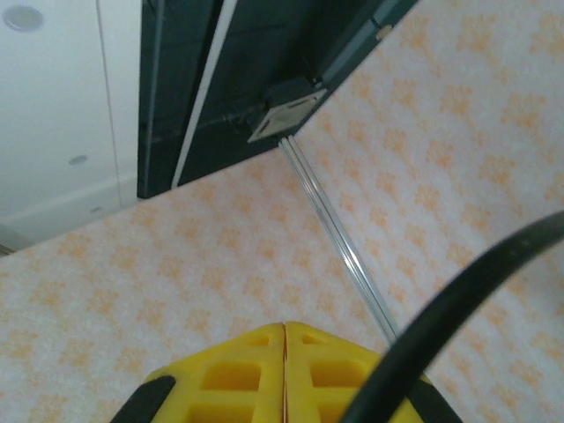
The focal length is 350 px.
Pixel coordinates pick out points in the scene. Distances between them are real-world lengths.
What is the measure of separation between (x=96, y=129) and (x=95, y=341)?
2.215 m

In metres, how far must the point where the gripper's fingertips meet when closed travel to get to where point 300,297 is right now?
0.752

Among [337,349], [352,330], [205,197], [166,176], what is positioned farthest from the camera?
[166,176]

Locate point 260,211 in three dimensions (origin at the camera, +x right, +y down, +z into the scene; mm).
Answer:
(-61, 6, 843)

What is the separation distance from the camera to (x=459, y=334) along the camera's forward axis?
2.362 ft

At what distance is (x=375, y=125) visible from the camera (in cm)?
67.5

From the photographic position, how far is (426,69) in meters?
0.545

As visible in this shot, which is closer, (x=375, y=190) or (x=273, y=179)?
(x=375, y=190)

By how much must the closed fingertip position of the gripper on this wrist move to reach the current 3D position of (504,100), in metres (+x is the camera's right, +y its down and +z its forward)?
(0.305, -0.186, 0.383)

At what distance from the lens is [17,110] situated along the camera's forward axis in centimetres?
185.8

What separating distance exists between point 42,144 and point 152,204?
6.689 ft

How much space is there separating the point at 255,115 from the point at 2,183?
288.3cm

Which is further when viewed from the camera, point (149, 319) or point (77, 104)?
point (77, 104)

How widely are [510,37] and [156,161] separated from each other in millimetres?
3967

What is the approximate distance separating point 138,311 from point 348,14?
3.637m

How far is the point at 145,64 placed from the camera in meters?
2.368

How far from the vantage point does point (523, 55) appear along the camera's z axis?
437 millimetres

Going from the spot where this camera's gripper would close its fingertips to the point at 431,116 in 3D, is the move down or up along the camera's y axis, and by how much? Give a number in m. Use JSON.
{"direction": "up", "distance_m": 0.189}

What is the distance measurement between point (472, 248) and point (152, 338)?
2.065 ft

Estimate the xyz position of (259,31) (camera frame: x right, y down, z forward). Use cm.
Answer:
(-24.7, -167.9, 324.3)

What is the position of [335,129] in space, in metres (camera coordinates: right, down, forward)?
(0.111, -0.175, 0.768)

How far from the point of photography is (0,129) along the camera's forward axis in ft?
6.286

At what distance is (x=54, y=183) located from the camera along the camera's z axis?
2.825m

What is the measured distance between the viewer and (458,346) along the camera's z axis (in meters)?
0.736

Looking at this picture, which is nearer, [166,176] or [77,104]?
[77,104]

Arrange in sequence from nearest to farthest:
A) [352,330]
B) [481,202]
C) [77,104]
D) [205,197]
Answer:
1. [481,202]
2. [205,197]
3. [352,330]
4. [77,104]

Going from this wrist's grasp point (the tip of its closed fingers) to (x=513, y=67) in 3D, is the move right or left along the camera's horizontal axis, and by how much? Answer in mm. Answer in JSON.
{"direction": "right", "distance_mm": 301}
